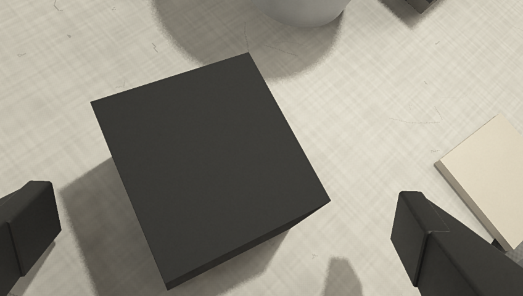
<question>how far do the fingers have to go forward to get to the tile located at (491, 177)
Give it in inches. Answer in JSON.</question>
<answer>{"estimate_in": 2.0}</answer>
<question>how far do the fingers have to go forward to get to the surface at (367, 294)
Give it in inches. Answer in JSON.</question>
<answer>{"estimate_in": 0.4}</answer>
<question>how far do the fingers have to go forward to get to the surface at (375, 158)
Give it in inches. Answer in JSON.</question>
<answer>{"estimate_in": 2.0}</answer>
